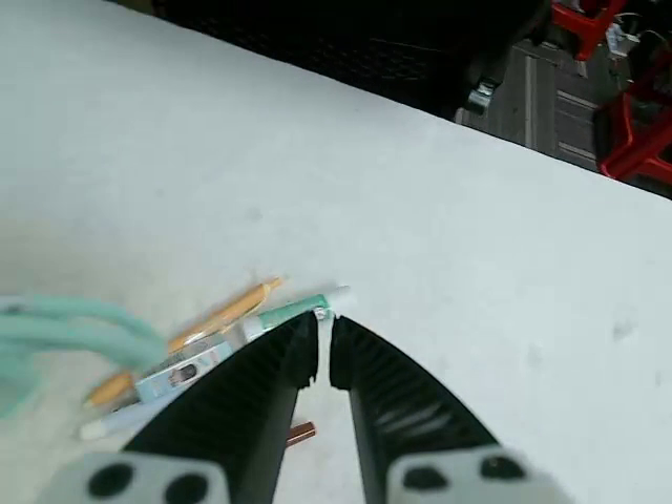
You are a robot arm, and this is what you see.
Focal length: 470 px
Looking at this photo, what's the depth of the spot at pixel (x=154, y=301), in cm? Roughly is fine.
The depth is 33 cm.
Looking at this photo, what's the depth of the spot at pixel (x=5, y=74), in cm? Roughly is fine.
The depth is 38 cm.
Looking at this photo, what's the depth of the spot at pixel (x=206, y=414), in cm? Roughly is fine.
The depth is 9 cm.
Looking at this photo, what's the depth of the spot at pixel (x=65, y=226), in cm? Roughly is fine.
The depth is 34 cm.
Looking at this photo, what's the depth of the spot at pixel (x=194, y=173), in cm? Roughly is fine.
The depth is 38 cm.
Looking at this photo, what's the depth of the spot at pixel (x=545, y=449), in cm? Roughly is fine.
The depth is 36 cm.
